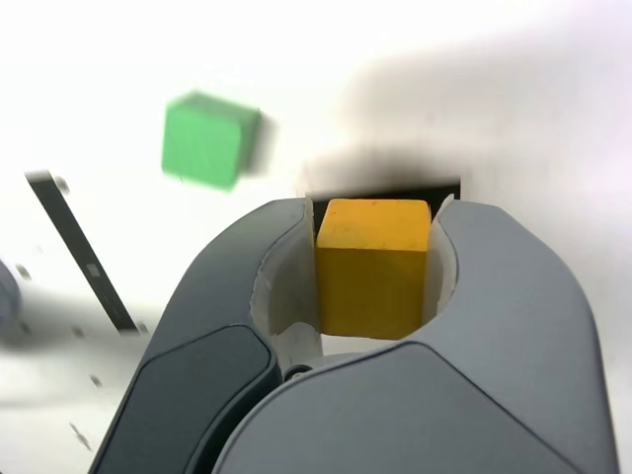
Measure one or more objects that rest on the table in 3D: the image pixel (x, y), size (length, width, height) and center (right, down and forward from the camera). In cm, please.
- green cube: [208, 140]; [4.2, 3.7, 4.3]; [-5.5, -5.6, 21.4] cm

